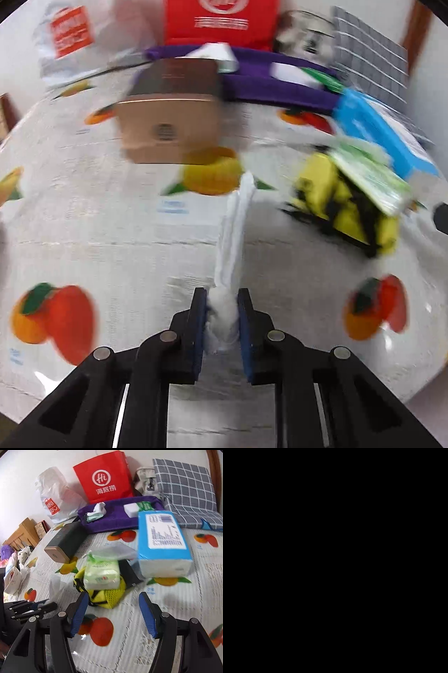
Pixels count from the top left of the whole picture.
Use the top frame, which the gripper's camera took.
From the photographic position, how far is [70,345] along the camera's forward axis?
9.4 cm

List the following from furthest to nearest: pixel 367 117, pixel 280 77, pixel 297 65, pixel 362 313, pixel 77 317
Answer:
pixel 297 65, pixel 280 77, pixel 367 117, pixel 362 313, pixel 77 317

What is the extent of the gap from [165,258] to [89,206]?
80mm

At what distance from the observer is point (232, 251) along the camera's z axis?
0.135m

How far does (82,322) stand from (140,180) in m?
0.116

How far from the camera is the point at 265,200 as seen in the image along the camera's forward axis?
0.168 m

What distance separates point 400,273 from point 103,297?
0.243 metres

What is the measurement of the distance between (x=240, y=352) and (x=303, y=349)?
5.4 centimetres

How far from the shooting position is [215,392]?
9.4cm

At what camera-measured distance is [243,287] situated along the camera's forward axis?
5.09 inches

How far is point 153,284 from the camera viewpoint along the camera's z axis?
0.406ft

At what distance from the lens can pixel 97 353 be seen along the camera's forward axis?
6.0 centimetres

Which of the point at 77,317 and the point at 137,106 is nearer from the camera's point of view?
the point at 77,317

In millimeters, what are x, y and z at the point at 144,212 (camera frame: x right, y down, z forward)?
(-57, -9, 150)

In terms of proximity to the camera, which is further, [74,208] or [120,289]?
[74,208]

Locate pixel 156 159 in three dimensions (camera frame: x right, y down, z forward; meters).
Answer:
(-0.058, -0.056, 0.175)

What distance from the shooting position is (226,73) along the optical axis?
0.971 feet
